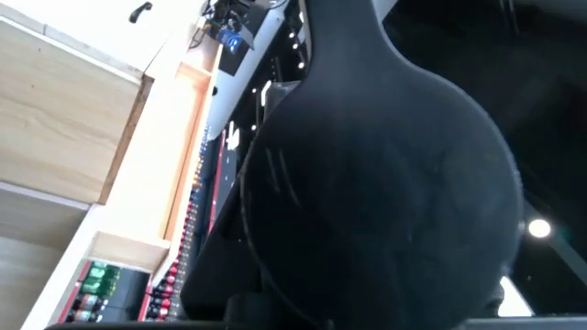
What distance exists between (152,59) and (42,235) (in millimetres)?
452

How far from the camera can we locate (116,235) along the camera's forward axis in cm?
66.4

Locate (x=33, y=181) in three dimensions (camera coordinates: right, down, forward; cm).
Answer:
(-49.6, 3.2, 55.1)

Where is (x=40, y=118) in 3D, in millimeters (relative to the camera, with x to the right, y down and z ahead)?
(-422, -75, 482)

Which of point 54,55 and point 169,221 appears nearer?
point 54,55

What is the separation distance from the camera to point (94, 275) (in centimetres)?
221.2

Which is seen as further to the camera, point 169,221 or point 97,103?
point 169,221

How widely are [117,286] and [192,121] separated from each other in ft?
6.235

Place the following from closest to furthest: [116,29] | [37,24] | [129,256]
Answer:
[37,24] → [116,29] → [129,256]

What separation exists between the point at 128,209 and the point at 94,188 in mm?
210

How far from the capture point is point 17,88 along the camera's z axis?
0.451 m

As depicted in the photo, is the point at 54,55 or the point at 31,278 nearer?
the point at 54,55

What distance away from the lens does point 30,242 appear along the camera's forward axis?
2.047 feet

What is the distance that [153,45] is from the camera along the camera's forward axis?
0.551 metres

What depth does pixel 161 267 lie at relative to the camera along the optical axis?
2.382ft

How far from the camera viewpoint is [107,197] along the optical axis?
595 mm

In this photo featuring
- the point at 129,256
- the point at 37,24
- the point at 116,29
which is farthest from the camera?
the point at 129,256

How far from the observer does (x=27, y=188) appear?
1.833ft

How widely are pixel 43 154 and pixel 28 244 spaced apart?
0.242m

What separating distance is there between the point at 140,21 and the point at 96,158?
0.968 ft

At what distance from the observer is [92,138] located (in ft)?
1.684

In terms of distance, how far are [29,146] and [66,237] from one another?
22.4 centimetres

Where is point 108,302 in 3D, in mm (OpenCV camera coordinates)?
(-1437, 1066, 2243)
